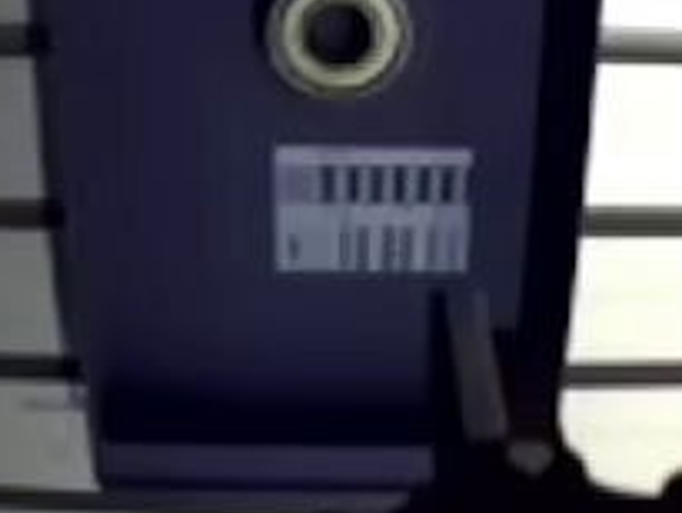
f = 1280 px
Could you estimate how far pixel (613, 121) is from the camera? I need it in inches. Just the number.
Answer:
12.8
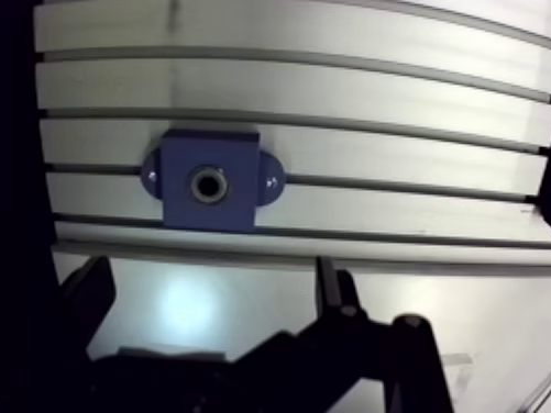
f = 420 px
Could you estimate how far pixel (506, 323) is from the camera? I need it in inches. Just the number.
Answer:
15.9
